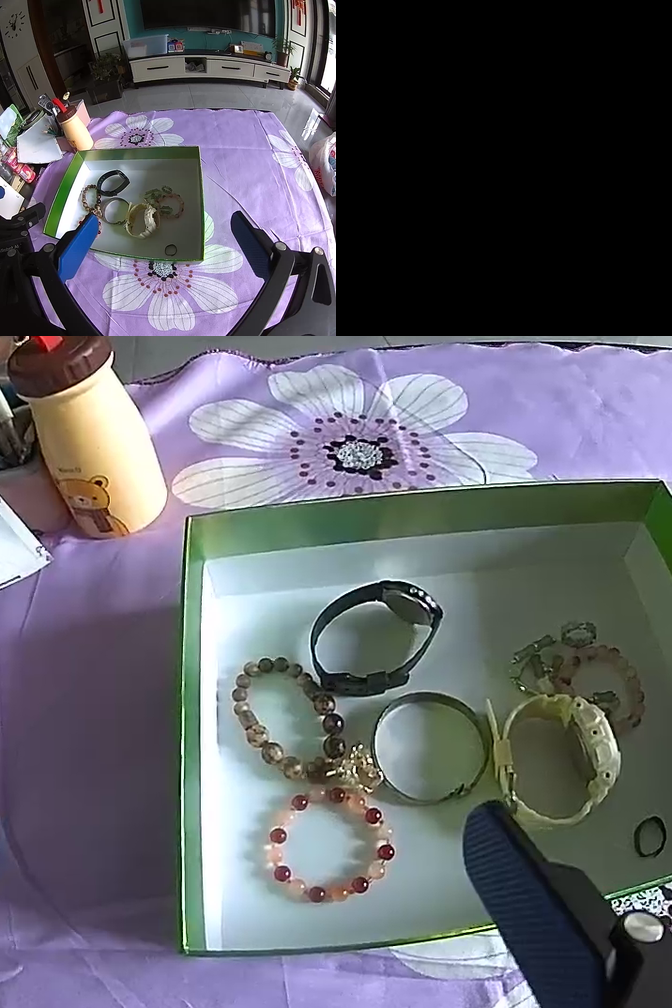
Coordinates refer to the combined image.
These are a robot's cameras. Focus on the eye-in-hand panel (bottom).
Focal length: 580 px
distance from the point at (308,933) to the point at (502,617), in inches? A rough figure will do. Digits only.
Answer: 8
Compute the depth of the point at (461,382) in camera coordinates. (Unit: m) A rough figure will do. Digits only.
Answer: 0.44
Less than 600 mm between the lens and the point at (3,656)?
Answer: Yes
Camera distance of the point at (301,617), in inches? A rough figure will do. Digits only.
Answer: 13
